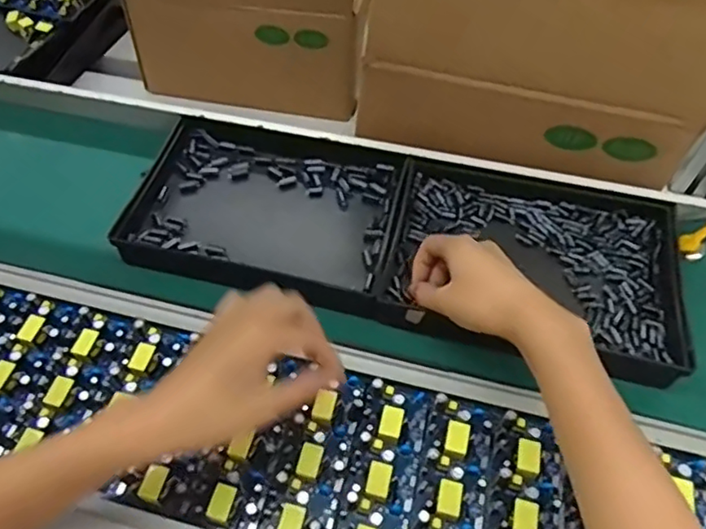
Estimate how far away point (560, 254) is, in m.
0.475
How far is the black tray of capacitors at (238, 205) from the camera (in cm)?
53.1
